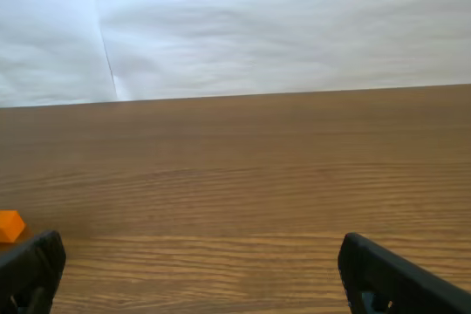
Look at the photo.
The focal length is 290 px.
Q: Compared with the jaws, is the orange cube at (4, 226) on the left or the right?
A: Left, as far as I can tell.
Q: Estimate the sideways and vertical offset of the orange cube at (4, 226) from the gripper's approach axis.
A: Move the gripper 22.6 cm to the left and 14.5 cm down.
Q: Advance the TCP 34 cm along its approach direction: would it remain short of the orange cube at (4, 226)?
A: no
